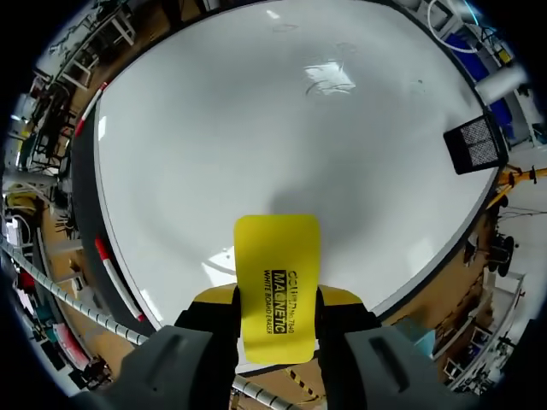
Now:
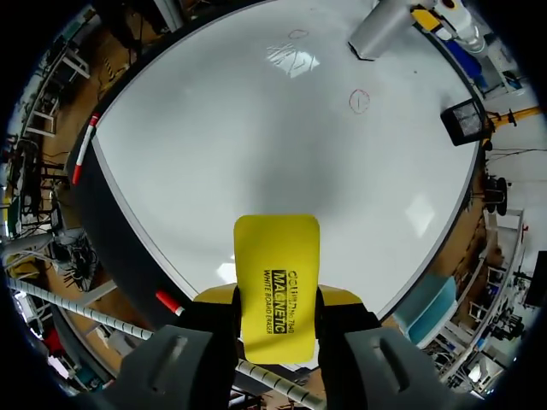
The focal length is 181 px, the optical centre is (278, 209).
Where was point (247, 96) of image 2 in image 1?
[204, 80]
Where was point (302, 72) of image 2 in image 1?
[266, 61]
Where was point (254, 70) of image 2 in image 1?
[222, 58]
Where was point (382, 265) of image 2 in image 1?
hidden
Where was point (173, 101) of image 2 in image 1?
[153, 81]
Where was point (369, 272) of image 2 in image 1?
hidden
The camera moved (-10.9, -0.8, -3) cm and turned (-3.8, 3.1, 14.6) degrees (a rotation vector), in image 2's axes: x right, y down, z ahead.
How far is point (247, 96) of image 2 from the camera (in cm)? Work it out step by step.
Same point in image 1: (204, 80)
Lens distortion: too large to triangulate
Estimated depth ~ 19.3 cm
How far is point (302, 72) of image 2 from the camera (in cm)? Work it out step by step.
Same point in image 1: (266, 61)
Lens distortion: too large to triangulate
Estimated depth ~ 19.4 cm
